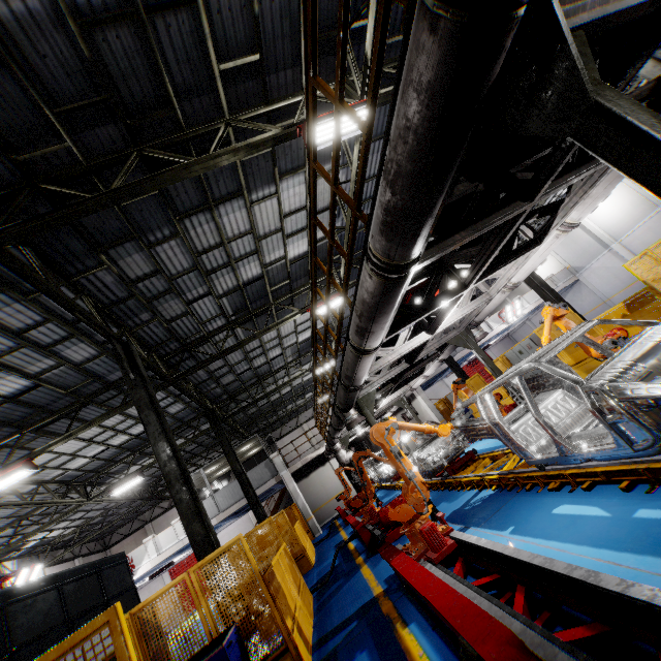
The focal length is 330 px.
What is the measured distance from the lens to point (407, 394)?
16797 millimetres

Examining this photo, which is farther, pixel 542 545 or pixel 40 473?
pixel 40 473

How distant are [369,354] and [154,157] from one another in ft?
19.0

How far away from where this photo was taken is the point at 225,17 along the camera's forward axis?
18.7 feet

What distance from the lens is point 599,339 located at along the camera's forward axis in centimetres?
716

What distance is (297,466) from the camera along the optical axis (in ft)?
69.7

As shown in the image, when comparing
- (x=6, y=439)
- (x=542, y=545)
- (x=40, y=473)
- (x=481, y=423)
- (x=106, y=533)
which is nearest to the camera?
(x=542, y=545)

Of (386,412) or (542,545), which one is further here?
(386,412)

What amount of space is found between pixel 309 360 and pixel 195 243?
14.5 metres

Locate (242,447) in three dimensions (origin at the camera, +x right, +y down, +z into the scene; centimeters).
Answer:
(-606, 804, 2267)

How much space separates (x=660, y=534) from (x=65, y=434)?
14.6 m

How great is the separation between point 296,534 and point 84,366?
31.5 feet

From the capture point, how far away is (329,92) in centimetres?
334

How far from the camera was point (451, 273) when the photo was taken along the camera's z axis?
243 inches

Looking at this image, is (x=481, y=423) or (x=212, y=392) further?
(x=212, y=392)

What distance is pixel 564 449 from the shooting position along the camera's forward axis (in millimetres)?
4555

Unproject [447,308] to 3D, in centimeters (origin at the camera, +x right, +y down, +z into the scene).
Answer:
(242, -46, 682)

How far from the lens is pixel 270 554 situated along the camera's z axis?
8992 millimetres

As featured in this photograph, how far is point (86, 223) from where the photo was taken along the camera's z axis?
711cm

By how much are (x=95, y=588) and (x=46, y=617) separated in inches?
92.6

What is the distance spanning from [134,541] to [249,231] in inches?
1274

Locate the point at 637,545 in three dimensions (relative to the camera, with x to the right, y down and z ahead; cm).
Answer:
(297, 208, 320)

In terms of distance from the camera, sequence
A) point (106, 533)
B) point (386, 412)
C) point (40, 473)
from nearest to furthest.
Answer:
point (40, 473) < point (386, 412) < point (106, 533)
